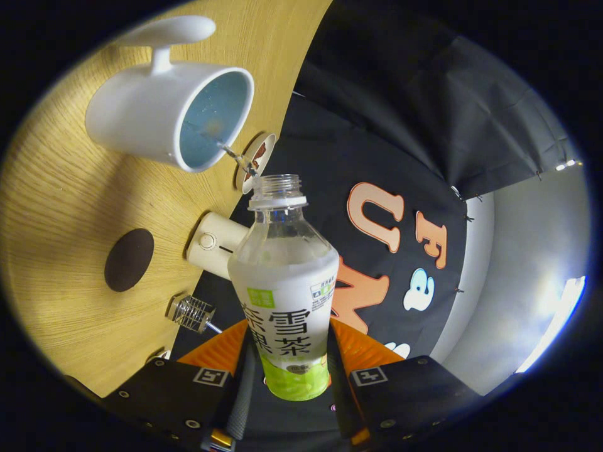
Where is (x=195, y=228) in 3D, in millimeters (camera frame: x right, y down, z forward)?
(-209, 5, 368)

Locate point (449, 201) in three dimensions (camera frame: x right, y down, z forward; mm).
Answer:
(950, -188, 1066)

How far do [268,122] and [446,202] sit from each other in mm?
1160

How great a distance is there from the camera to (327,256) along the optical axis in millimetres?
91

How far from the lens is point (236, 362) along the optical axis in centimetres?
7.7

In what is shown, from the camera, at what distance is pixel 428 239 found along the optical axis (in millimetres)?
907

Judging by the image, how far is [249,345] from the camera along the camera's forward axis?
99 mm

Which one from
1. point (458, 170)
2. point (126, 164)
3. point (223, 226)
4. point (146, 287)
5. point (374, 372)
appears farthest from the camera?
point (458, 170)

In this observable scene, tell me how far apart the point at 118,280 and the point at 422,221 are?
112.0 centimetres

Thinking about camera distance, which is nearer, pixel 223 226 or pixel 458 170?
pixel 223 226

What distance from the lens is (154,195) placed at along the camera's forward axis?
19.0 centimetres

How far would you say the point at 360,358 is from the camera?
3.21 inches

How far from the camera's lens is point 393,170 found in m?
0.92

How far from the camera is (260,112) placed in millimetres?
360

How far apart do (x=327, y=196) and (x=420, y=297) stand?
703 millimetres

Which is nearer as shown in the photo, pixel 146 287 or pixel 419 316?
pixel 146 287

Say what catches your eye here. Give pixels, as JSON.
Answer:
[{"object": "cup", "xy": [171, 113]}]

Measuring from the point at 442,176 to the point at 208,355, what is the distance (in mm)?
1409
